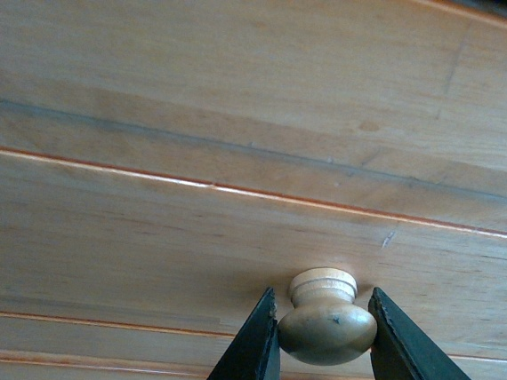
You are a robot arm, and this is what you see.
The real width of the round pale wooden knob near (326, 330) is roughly 2.1 cm.
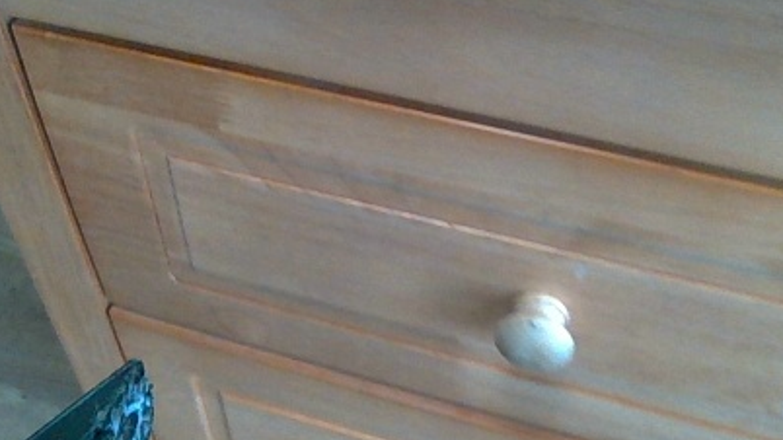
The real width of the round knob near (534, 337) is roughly 2.3 cm.
